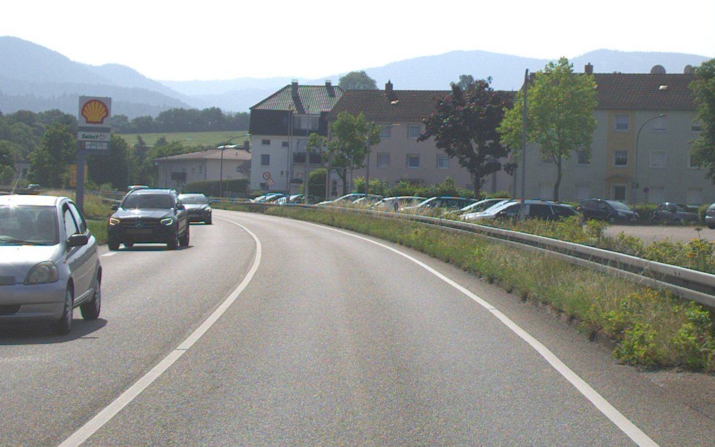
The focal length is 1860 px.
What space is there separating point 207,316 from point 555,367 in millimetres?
7745

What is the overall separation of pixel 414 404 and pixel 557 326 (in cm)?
816

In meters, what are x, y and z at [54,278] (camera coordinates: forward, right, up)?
(20.72, -3.36, -0.61)

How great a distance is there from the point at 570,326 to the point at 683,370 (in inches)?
221

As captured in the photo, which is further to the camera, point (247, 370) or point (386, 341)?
point (386, 341)

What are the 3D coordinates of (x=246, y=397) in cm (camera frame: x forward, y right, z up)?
(1430, -85, -132)

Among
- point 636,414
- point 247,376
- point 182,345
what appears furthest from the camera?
point 182,345

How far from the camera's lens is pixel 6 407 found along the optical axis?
13669mm

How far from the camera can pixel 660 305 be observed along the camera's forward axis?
18.4 meters

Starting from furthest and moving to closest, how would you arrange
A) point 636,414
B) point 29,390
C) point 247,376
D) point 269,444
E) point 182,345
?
point 182,345
point 247,376
point 29,390
point 636,414
point 269,444

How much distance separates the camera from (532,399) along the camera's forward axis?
1426 centimetres

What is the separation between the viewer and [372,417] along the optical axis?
13.0 m

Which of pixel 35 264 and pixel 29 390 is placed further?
pixel 35 264

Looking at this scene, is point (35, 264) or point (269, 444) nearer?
point (269, 444)

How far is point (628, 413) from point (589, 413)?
280mm

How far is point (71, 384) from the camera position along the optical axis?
49.9 feet

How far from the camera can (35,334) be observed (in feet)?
68.7

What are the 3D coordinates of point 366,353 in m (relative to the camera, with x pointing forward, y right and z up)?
(18.06, 0.09, -1.26)

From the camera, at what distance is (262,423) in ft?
41.5

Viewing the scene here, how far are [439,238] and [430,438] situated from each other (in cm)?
3729

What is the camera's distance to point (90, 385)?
1511 centimetres

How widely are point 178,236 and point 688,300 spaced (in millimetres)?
34091

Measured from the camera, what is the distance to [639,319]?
17997 millimetres
